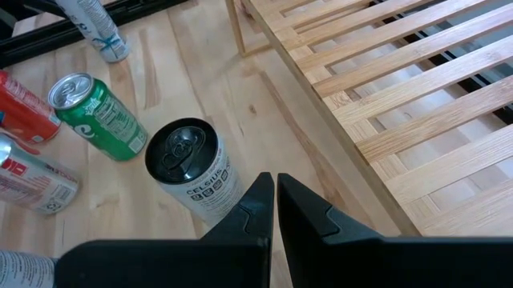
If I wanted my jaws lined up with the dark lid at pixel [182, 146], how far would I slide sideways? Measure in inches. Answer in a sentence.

To line the gripper up with the dark lid at pixel [182, 146], it needs to move 2.5 inches to the left.

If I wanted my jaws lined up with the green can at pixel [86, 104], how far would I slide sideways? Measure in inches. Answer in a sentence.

To line the gripper up with the green can at pixel [86, 104], it needs to move 7.9 inches to the left.

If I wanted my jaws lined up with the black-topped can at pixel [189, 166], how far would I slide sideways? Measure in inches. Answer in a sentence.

To line the gripper up with the black-topped can at pixel [189, 166], it needs to move 2.2 inches to the left.

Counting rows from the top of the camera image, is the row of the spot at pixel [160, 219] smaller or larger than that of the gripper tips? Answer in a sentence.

The row number is larger for the spot at pixel [160, 219].

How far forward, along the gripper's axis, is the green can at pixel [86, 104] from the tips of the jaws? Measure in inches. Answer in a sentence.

In the gripper's forward direction, the gap from the tips to the green can at pixel [86, 104] measures 7.4 inches.

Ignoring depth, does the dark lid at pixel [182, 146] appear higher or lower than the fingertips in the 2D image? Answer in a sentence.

In the 2D image, the dark lid at pixel [182, 146] appears higher than the fingertips.

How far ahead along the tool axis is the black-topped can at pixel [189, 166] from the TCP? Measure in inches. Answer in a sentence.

Measured along the approach axis, the fingertips are short of the black-topped can at pixel [189, 166] by 2.6 inches.

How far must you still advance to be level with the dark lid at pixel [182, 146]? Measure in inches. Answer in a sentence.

For the fingertips to be even with the dark lid at pixel [182, 146], the arm must advance 3.2 inches.

